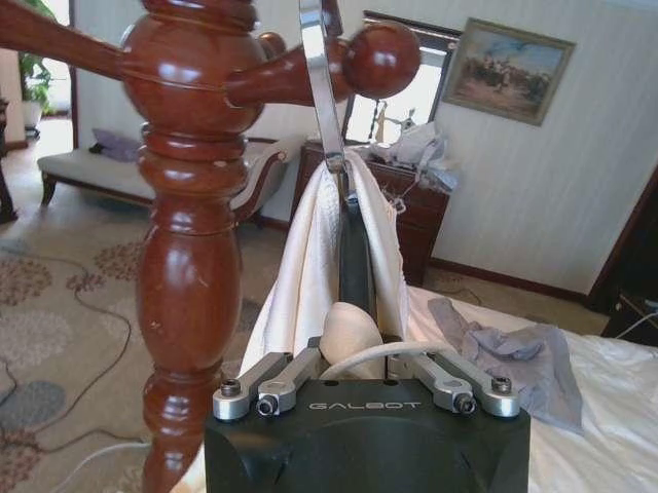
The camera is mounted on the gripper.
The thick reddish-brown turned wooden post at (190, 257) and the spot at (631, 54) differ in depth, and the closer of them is the thick reddish-brown turned wooden post at (190, 257).
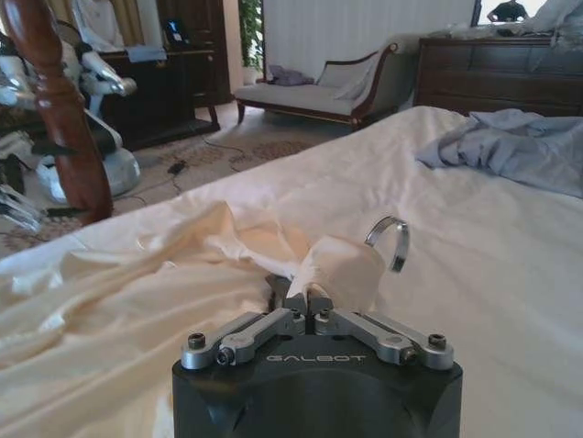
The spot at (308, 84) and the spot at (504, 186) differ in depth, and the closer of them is the spot at (504, 186).
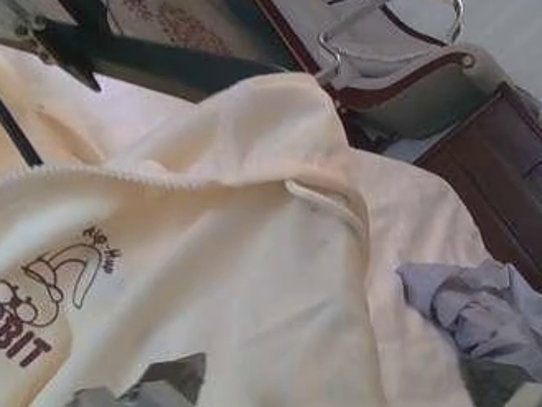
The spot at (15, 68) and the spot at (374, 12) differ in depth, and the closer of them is the spot at (15, 68).
